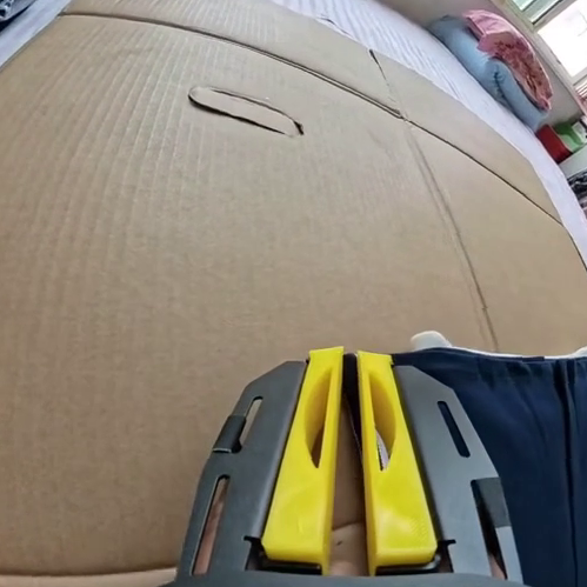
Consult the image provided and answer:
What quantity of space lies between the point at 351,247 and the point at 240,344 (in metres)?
0.190

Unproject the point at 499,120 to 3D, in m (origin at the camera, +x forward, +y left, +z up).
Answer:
(1.522, -1.096, 1.026)

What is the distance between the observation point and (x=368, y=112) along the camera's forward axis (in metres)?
0.629

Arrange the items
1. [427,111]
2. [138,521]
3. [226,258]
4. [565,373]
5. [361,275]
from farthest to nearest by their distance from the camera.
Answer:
[427,111] > [565,373] > [361,275] > [226,258] > [138,521]

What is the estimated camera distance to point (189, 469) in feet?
0.664

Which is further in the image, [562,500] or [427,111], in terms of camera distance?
[427,111]

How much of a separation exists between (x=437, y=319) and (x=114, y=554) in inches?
16.37

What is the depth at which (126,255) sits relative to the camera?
0.861 ft

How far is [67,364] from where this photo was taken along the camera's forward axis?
202 mm

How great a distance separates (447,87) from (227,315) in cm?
153.8

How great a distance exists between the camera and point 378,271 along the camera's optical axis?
1.287ft

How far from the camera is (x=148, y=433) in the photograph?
0.668ft

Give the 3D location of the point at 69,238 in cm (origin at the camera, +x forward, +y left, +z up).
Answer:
(24.6, 18.7, 5.2)

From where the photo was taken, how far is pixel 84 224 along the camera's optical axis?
258mm

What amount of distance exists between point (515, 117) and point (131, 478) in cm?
298.2

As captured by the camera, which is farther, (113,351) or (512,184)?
(512,184)

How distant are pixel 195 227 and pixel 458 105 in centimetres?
116.3

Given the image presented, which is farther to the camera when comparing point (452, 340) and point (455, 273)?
point (455, 273)

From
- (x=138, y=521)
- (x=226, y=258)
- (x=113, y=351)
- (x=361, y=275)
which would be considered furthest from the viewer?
(x=361, y=275)

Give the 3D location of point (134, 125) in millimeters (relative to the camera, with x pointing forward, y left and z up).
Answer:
(338, 182, 195)

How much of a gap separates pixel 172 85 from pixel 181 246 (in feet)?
0.908

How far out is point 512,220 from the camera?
75.6 cm

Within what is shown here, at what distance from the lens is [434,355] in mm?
304
